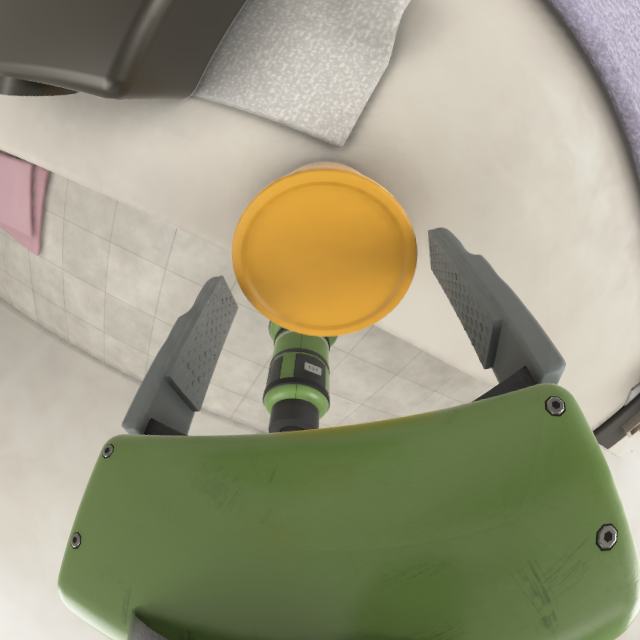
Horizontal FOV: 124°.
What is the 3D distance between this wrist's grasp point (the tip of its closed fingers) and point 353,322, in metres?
0.034

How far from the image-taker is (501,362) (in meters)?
0.078

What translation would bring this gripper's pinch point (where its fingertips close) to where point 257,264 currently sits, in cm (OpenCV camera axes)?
(-3.3, -0.2, -0.4)

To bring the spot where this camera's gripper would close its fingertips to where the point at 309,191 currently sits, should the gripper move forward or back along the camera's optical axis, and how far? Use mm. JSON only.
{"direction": "back", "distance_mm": 27}

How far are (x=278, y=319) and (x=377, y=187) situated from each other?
85mm

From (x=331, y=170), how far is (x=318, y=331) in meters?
0.086

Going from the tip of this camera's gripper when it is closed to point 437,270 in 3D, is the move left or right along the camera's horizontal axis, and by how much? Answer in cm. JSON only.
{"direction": "right", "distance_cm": 5.2}

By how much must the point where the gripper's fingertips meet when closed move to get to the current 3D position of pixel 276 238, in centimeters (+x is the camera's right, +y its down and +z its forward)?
(-2.3, -1.3, -1.3)

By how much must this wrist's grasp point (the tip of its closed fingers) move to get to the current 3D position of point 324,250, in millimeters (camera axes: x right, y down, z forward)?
(-1, -8, -9)

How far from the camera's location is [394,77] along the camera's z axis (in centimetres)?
13.8

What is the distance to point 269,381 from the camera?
0.667m

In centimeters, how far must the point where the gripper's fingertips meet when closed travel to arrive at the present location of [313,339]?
61.6

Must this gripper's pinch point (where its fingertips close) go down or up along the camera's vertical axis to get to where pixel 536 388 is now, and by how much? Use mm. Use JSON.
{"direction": "down", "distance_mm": 37}

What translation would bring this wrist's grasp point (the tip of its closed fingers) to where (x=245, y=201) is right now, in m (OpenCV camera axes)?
(-0.056, -0.060, 0.051)

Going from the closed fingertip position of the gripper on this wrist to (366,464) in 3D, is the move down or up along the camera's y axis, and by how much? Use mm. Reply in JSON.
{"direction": "down", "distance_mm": 47}

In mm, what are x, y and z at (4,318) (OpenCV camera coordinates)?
(-2103, -10, 1148)

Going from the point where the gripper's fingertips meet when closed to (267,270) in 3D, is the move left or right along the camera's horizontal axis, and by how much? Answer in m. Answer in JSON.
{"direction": "left", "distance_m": 0.029}

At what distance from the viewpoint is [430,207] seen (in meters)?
0.193

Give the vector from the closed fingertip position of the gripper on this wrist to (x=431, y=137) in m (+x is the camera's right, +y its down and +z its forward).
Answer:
(0.072, -0.098, 0.018)

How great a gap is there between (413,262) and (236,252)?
0.278ft
